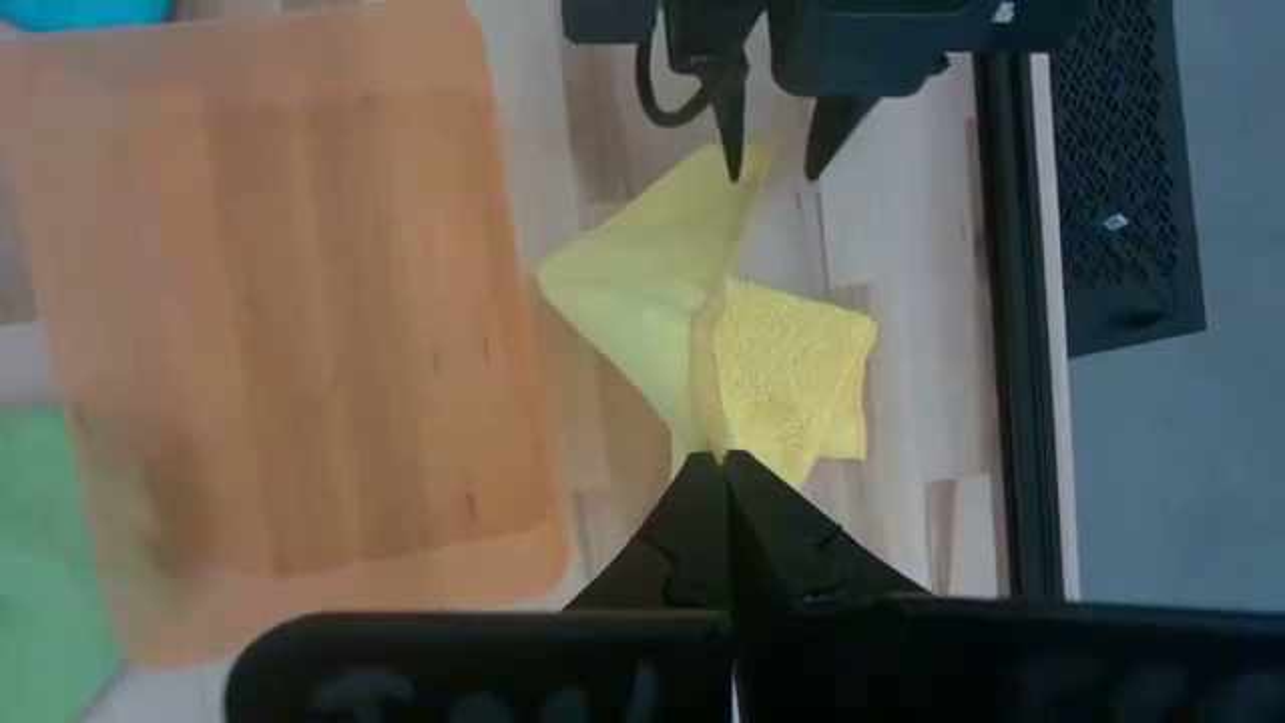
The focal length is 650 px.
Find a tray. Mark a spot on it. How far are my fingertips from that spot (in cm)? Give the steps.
Where the fingertips would meet: pixel (708, 476), depth ≈ 10.9 cm
Tray: pixel (282, 320), depth ≈ 32.2 cm
Forward = object depth - fingertip depth = 32.2 - 10.9 = 21.3 cm
Right of the fingertips ≈ -19.1 cm
Down from the fingertips ≈ -4.1 cm
Total distance = √(forward² + right² + down²) = √(21.3² + (-19.1)² + (-4.1)²) = 28.9 cm
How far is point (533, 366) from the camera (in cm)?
33.9
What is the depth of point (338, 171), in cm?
32.1
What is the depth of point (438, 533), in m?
0.338
